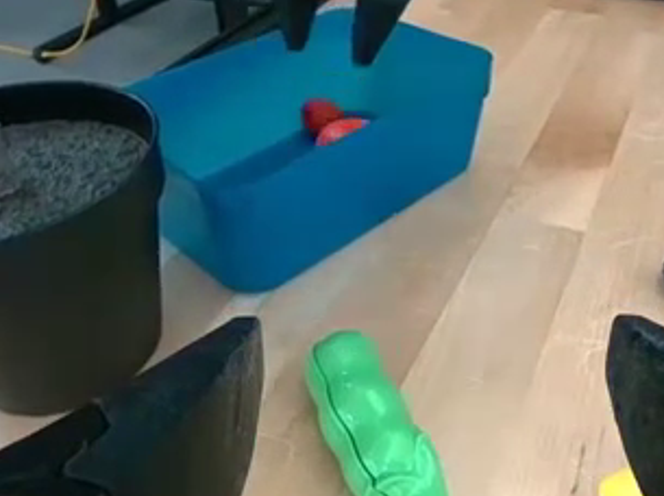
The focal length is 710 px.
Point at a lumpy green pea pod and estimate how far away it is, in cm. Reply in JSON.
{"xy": [384, 449], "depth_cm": 23.0}
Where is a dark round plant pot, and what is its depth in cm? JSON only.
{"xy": [35, 307], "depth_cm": 23.7}
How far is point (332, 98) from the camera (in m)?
0.46
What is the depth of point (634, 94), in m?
0.48
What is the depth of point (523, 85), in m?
0.50
